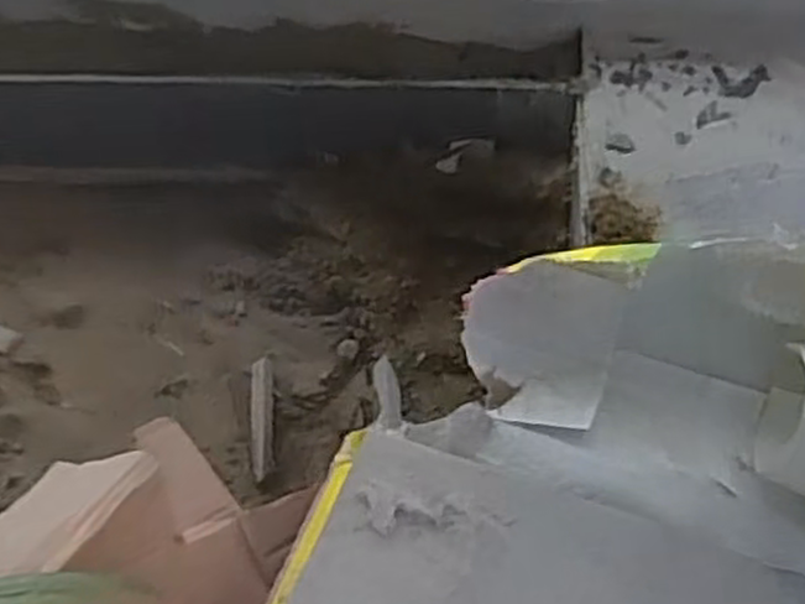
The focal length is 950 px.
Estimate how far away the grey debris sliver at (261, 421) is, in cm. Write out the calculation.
Edge pixels: (261, 357), (261, 485)
Physical span ~ 8.6 cm
Span in the image = 485 - 357 = 128 px
Distance from the camera = focal length * physical span / span in the image = 950 * 8.6 / 128 = 63.8 cm
